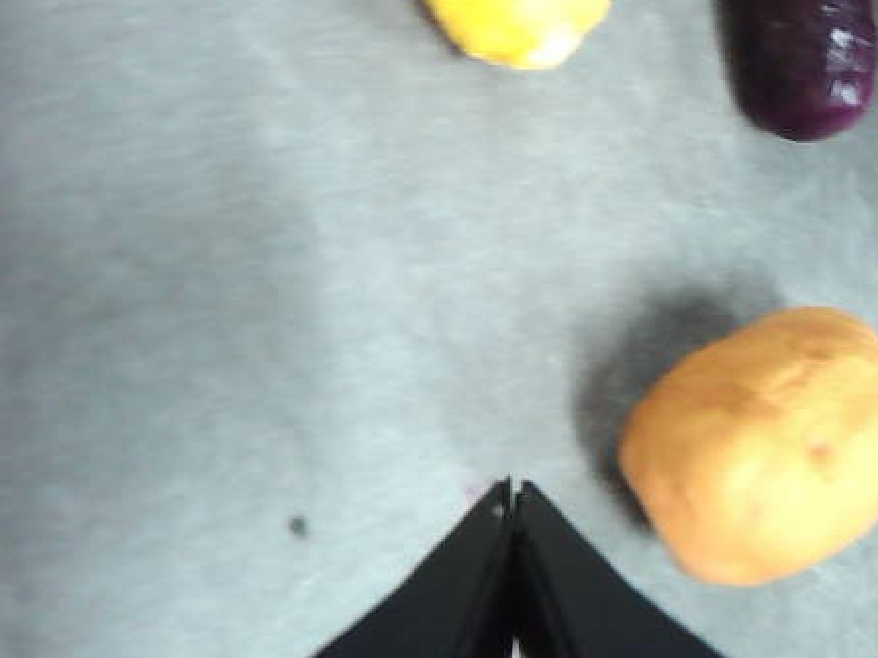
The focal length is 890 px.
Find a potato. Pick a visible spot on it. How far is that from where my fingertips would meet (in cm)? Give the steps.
Where the fingertips would meet: at (511, 511), depth ~ 13.3 cm
Potato: at (771, 441), depth ~ 20.2 cm
Forward = object depth - fingertip depth = 20.2 - 13.3 = 6.9 cm
Right of the fingertips ~ 5.9 cm
Down from the fingertips ~ -0.2 cm
Total distance = sqrt(forward**2 + right**2 + down**2) = sqrt(6.9**2 + 5.9**2 + (-0.2)**2) = 9.1 cm
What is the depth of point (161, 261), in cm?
18.2
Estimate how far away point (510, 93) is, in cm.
23.5
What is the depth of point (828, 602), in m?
0.280
